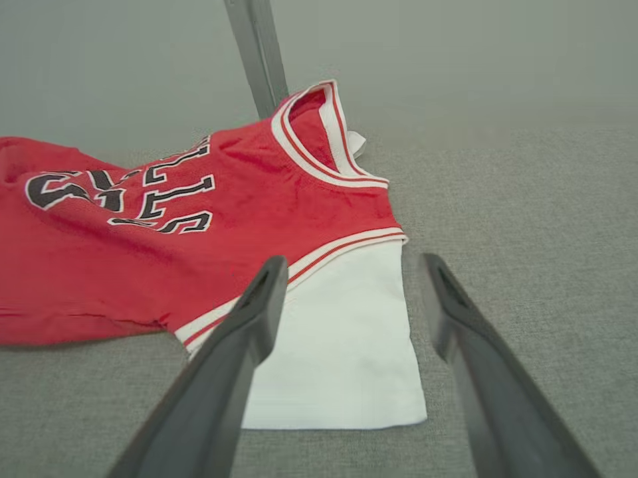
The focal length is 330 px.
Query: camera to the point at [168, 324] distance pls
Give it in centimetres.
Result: 21.1 centimetres.
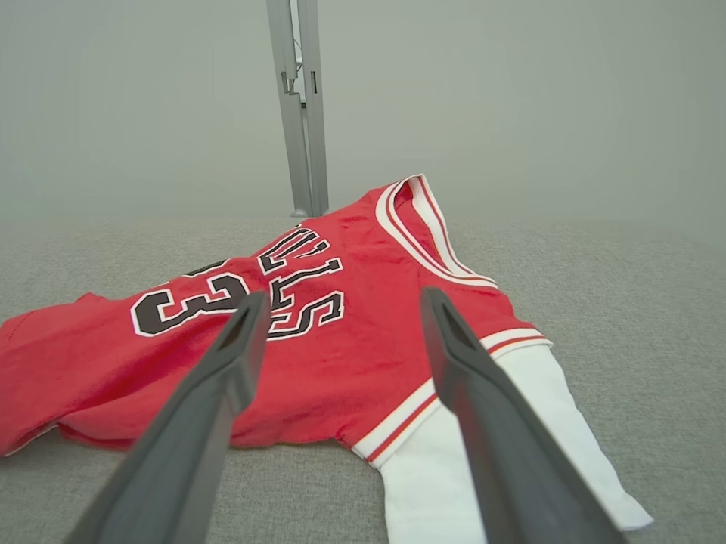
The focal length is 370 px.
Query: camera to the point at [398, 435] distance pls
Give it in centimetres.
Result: 21.6 centimetres.
